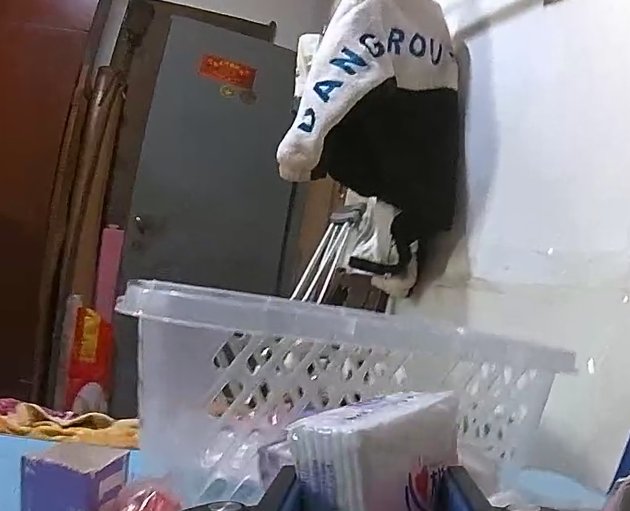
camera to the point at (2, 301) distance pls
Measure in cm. I'd say 221.8 cm.
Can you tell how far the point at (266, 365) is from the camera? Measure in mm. I'd estimate 309 mm.
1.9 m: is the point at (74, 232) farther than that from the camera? Yes.
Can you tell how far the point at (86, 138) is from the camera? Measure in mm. 2651 mm, roughly.
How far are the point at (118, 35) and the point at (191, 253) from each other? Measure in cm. It comes to 119.2 cm.
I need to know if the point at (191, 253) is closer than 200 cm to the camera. No.
